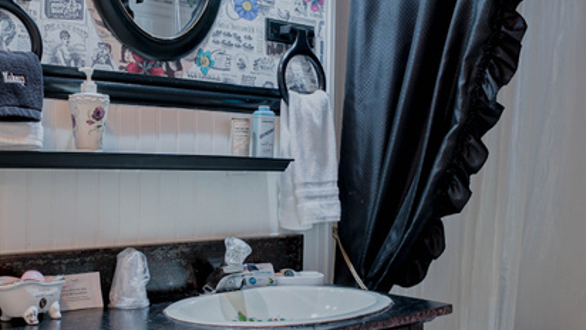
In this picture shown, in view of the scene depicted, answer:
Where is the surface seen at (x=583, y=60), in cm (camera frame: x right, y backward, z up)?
(105, -270, 37)

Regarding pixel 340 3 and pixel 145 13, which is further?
pixel 340 3

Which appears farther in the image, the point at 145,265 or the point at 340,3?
the point at 340,3

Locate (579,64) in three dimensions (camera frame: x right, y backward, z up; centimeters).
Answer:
(103, -270, 36)

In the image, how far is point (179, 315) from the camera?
5.49ft

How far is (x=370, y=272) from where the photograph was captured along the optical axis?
2206mm

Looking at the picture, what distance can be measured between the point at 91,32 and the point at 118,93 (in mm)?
156

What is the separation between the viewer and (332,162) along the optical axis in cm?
219

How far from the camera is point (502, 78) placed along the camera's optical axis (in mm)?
1964

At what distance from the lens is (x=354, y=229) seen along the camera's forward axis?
225 cm

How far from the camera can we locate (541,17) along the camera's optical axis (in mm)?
2451

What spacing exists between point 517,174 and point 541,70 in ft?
1.85

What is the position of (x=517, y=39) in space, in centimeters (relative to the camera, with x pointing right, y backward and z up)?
(59, -196, 33)

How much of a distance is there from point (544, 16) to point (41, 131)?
1686 millimetres

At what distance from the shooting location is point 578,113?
2.73 meters

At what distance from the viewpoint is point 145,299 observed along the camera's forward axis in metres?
1.76

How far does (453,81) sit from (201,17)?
70cm

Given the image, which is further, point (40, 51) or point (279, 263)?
point (279, 263)

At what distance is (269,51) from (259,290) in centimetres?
72

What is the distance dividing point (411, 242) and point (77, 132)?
96 cm

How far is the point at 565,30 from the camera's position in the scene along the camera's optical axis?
2561mm
